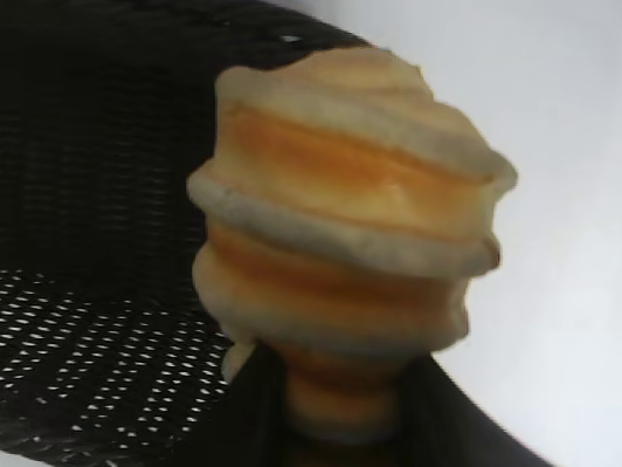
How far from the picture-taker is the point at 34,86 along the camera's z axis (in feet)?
1.059

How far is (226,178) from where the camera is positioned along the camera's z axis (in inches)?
3.75

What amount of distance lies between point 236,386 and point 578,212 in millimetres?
246

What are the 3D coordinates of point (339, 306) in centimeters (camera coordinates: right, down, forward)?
(0.4, 1.1, 9.1)

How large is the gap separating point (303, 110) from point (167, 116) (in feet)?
0.797

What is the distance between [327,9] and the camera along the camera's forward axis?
29.7cm

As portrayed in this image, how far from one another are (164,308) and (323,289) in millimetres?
255

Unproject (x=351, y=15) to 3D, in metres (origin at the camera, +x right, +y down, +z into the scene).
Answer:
(0.020, -0.108, 0.296)

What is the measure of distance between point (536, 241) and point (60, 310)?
25.0 cm

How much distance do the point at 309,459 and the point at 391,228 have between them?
0.041m

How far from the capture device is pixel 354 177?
8.9 cm

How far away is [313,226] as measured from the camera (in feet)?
0.290

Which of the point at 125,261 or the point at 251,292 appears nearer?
the point at 251,292

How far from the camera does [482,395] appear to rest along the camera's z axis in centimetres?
31.9

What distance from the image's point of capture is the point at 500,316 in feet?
1.017

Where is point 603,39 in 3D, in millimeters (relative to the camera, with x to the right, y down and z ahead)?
(135, -90, 274)

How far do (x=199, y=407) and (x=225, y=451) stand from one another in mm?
229

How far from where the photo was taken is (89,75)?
318 millimetres

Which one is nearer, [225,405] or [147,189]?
[225,405]

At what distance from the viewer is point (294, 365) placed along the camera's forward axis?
0.096 m

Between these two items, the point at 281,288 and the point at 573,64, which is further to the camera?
the point at 573,64
